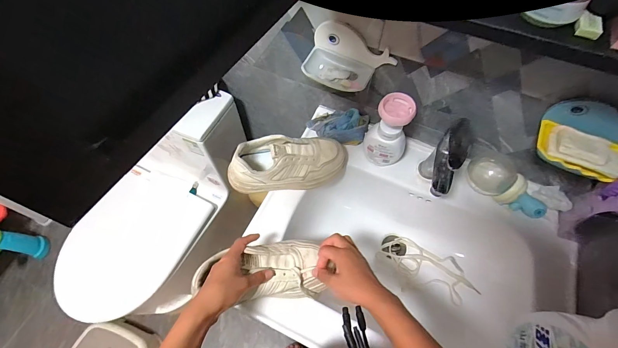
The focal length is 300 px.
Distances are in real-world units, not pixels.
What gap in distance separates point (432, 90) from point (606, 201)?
0.317 meters

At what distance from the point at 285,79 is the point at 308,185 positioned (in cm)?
26.5

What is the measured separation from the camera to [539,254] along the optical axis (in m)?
0.553

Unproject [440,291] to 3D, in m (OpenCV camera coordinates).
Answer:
(0.285, 0.256, 0.645)

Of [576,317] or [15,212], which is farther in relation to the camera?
[15,212]

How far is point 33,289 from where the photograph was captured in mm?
1167

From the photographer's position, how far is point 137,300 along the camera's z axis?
827 mm

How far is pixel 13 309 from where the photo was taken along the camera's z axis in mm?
1135

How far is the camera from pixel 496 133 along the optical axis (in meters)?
0.569

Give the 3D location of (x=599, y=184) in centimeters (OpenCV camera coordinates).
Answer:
(48.8, 1.7, 49.8)

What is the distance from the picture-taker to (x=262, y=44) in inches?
24.87

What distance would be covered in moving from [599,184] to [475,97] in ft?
0.813

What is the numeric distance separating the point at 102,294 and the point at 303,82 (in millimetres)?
804

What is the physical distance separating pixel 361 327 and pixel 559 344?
9.78 inches

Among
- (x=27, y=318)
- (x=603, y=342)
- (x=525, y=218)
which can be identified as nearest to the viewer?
(x=603, y=342)

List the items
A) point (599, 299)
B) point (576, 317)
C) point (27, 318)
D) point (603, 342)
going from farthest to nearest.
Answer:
point (27, 318)
point (599, 299)
point (576, 317)
point (603, 342)

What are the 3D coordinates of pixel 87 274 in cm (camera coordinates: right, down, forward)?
(-63.0, 28.7, 84.4)

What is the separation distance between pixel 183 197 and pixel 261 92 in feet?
1.373

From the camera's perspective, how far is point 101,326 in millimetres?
1026

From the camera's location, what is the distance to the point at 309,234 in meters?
0.652

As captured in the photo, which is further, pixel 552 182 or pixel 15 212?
pixel 15 212

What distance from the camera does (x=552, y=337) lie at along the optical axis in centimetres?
39.2

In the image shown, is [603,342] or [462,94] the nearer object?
[603,342]
